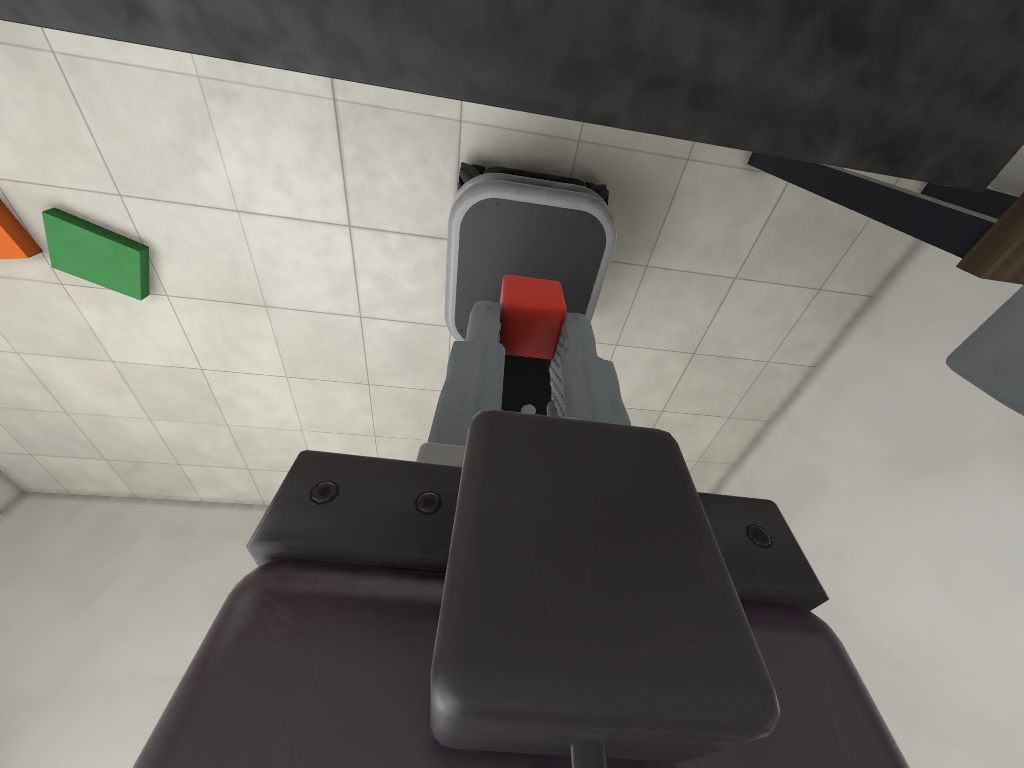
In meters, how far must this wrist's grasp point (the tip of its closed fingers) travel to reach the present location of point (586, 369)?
0.04

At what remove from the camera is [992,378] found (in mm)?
93

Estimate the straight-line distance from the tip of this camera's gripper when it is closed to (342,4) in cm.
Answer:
33.2

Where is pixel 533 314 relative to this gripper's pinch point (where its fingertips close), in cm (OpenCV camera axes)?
(0.2, -0.6, -1.5)

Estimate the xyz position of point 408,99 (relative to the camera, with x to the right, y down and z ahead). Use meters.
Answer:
(-0.248, -0.681, 0.928)

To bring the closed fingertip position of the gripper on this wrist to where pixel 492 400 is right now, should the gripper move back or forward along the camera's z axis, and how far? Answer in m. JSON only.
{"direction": "back", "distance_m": 0.052}

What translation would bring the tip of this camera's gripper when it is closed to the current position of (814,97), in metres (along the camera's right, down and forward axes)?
(0.259, -0.232, 0.182)

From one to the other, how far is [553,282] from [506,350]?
0.111 ft

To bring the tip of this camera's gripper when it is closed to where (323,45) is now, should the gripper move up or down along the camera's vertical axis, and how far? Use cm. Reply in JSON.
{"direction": "up", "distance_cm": 25.1}

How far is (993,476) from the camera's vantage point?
96.9 centimetres

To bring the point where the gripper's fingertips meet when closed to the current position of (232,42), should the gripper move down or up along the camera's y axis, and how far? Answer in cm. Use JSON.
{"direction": "up", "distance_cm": 25.2}

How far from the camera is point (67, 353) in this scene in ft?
4.50

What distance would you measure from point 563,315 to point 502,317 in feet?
0.07

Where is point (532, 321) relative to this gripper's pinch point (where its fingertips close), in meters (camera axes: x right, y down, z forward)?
(0.002, -0.004, -0.013)

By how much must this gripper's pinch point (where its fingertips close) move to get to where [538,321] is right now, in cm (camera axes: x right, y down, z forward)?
(0.4, -0.4, -1.3)

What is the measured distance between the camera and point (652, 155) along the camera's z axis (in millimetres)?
1017

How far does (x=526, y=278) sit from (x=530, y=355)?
1.22 inches

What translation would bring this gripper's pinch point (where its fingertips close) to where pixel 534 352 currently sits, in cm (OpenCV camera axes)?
(0.3, 0.7, -0.4)

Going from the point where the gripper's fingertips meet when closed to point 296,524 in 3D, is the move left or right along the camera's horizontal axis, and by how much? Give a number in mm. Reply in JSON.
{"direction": "left", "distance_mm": 40}

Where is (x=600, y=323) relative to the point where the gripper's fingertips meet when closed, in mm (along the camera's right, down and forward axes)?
(301, -191, 1189)
